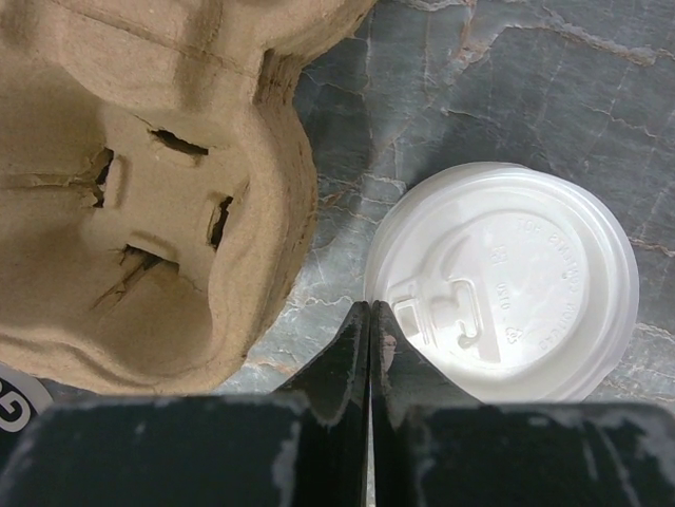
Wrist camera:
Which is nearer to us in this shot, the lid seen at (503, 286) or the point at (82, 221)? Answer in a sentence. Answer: The nearer one is the lid seen at (503, 286).
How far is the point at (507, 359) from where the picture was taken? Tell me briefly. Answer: Roughly 15.9 cm from the viewpoint.
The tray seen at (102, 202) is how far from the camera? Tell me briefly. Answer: Looks like 17.7 cm.
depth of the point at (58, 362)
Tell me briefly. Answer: Depth: 14.6 cm.
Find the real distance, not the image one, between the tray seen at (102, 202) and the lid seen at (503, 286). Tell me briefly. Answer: About 14.9 cm apart.
